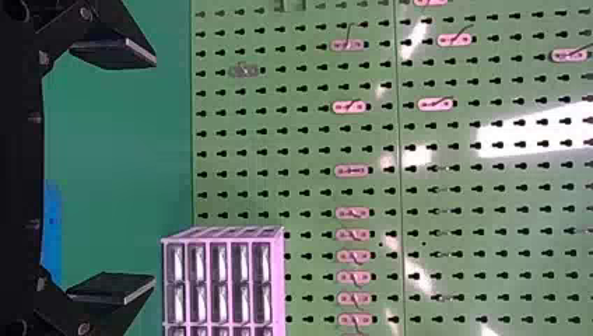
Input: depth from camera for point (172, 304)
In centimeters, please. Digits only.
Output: 57.3
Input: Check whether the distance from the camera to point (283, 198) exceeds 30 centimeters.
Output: yes
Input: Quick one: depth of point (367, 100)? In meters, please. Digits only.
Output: 0.716
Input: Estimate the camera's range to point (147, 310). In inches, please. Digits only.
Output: 21.1
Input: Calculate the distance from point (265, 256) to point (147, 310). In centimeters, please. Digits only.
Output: 22.7
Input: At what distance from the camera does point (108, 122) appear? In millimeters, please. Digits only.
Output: 445
